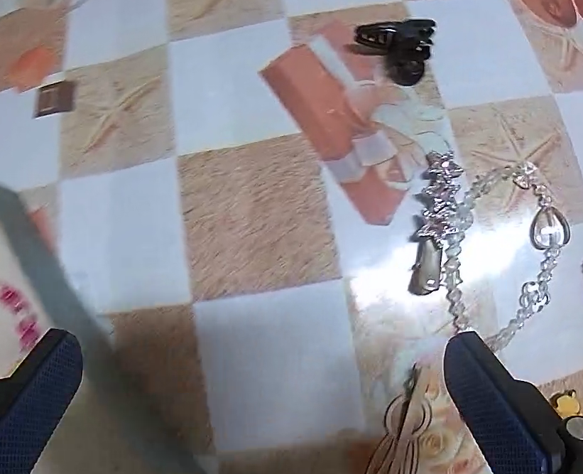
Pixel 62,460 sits 0.16 m from the camera.
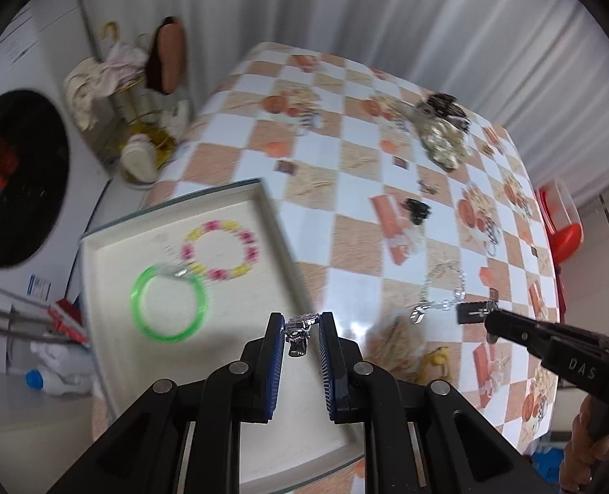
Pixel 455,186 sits 0.35 m from the camera.
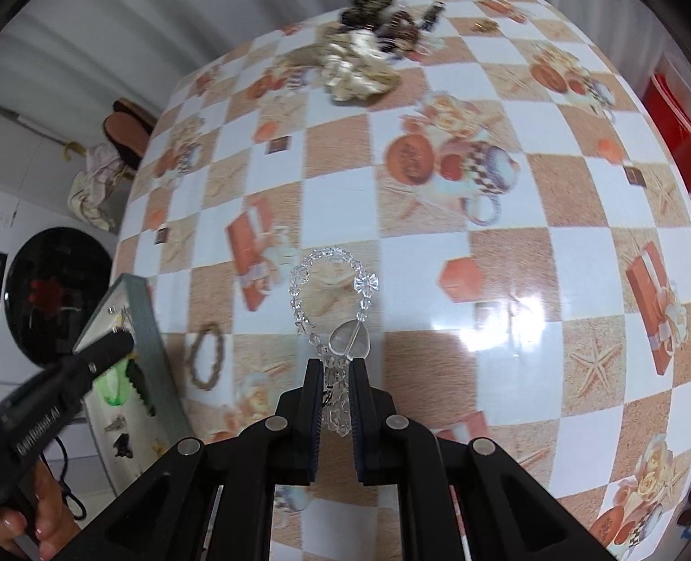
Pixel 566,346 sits 0.14 m from the camera.
